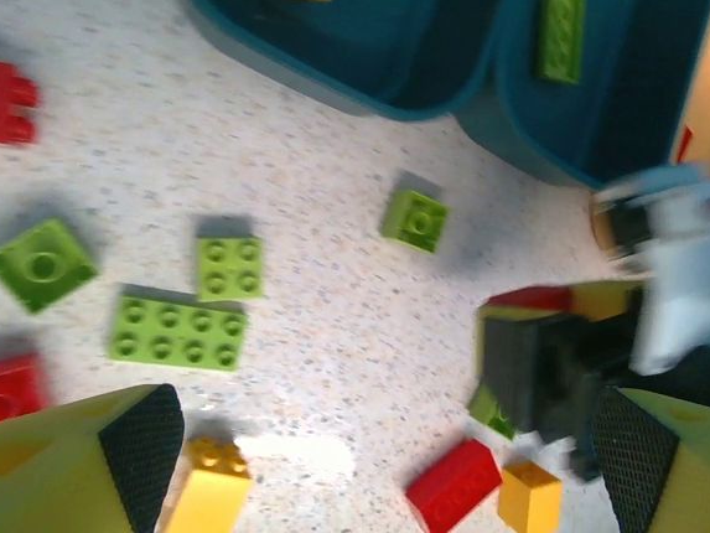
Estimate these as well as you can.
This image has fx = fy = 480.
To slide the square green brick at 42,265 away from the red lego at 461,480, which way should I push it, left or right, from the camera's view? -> left
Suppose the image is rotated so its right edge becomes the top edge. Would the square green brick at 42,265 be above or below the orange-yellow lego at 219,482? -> below
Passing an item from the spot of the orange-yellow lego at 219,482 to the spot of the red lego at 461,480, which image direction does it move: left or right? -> right
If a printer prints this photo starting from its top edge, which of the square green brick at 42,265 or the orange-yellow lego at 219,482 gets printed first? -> the square green brick
